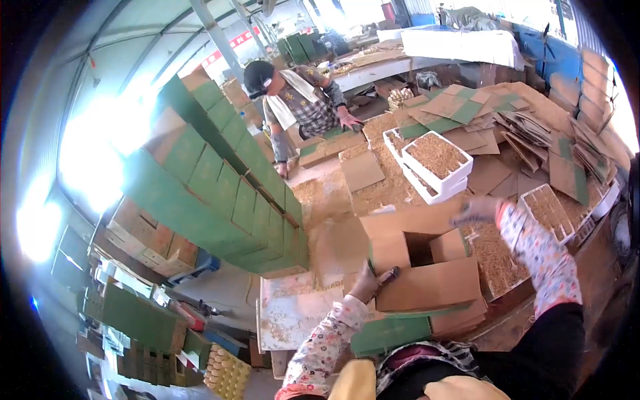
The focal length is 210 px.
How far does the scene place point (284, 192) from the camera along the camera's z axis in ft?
3.135

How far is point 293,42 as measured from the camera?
3.917 metres

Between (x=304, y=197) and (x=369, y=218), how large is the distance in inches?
27.28

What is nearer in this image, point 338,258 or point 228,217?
point 228,217

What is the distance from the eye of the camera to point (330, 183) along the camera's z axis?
1.145m

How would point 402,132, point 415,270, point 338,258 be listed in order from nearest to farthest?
1. point 415,270
2. point 338,258
3. point 402,132

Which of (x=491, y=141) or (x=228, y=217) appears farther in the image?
(x=491, y=141)

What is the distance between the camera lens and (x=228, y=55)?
3.525 ft

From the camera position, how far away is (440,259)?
449mm

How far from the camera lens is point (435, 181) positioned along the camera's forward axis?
0.670 meters

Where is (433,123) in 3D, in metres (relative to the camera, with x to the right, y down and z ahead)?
(0.466, -0.379, 0.837)

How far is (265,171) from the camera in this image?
82.6 cm

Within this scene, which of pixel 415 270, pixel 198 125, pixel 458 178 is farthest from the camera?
pixel 458 178

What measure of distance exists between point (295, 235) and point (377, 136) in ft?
2.423

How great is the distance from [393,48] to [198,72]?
3.535m

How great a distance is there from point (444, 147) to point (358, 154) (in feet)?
1.659

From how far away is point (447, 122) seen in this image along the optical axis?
0.819 m

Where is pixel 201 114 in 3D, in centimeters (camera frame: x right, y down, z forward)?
(-41.6, -27.8, 49.4)

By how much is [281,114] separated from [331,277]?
3.279 feet

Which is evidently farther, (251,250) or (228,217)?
(251,250)

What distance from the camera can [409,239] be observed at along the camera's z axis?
1.604 feet

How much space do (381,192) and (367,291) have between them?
0.542 m

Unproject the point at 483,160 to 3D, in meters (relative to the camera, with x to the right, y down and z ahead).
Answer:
(0.655, -0.189, 0.713)
